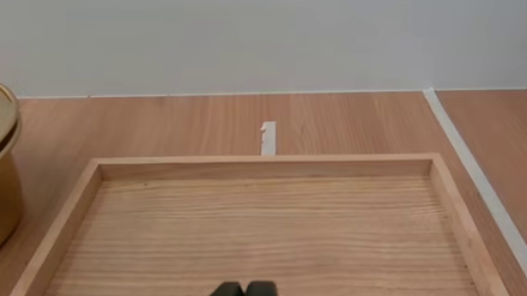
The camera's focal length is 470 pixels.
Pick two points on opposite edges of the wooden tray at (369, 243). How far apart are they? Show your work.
Real size ≈ 26.0 cm
Opposite edges: (26, 268), (491, 261)
Size in the image = √((491 - 26)² + (268 - 261)²) = 465 px
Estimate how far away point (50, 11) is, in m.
0.420
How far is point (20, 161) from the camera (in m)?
0.382
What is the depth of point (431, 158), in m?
0.340
